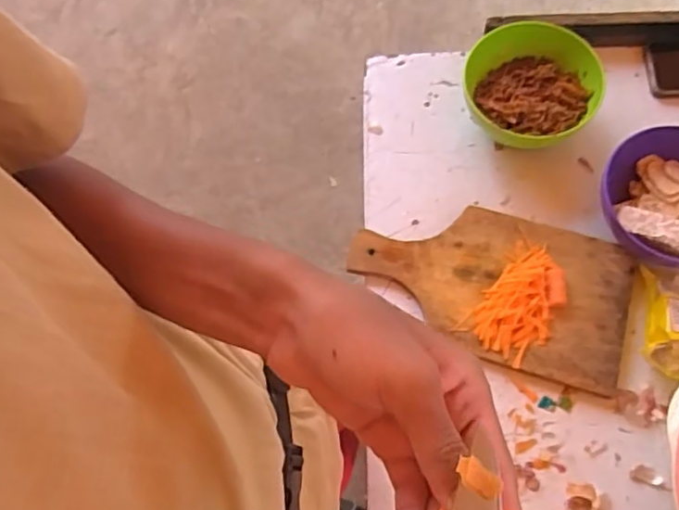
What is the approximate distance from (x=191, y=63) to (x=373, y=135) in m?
1.148

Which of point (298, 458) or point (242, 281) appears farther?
point (298, 458)

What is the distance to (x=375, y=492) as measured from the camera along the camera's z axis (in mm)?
626

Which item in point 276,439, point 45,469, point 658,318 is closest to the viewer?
point 45,469

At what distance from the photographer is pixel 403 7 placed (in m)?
1.822

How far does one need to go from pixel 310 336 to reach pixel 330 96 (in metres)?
1.440

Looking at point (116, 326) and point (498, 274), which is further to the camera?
point (498, 274)

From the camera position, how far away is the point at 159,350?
31.9 cm

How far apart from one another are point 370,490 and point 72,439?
43.9cm

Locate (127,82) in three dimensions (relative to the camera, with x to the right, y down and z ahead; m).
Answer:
(-0.603, -0.494, 1.739)

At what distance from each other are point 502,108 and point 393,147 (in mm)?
135

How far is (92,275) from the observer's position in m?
0.290

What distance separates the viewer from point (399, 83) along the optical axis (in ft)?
2.561

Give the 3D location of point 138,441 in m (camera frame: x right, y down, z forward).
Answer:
(-0.092, 0.085, 0.288)

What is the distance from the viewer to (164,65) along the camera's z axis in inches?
67.54

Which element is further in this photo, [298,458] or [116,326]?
[298,458]

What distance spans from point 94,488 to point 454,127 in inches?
23.67

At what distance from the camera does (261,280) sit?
10.85 inches

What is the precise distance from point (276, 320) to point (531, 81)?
549 millimetres

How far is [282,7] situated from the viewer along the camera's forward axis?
1.800 m

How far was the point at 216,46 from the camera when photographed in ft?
5.765

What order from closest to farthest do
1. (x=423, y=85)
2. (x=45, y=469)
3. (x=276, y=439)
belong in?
(x=45, y=469) → (x=276, y=439) → (x=423, y=85)

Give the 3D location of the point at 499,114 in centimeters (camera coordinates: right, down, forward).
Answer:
(18.2, -16.0, 69.1)
